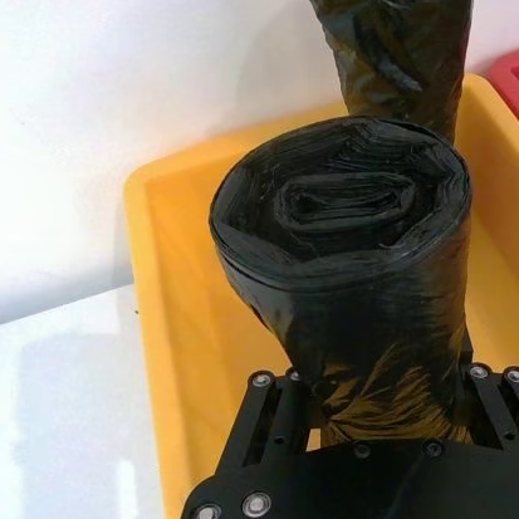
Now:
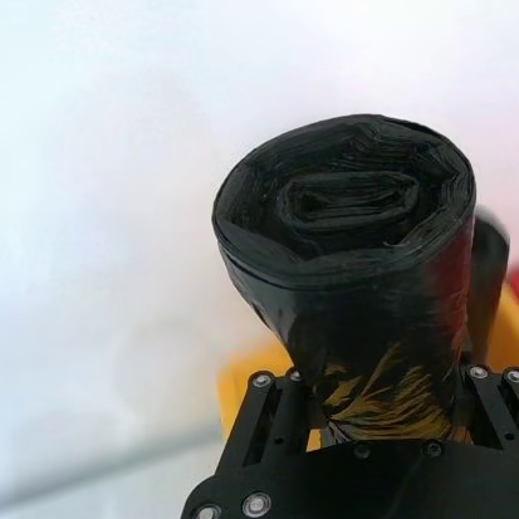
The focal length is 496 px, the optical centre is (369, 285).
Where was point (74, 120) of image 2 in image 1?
out of view
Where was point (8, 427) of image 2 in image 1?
out of view
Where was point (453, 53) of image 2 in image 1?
out of view
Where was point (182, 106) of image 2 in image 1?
out of view
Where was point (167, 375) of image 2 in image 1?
[63, 193]
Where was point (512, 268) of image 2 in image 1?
[490, 58]
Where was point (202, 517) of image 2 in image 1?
on the gripper
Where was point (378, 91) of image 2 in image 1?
out of view
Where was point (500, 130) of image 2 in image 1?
out of view
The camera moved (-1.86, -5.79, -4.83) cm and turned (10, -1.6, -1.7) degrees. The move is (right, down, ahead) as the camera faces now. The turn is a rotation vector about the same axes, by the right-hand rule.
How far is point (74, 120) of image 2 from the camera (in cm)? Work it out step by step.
In image 1: out of view, so can't triangulate
Depth ~ 15.5 cm
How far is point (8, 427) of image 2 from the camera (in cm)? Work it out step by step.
In image 1: out of view, so can't triangulate
Depth ~ 26.3 cm
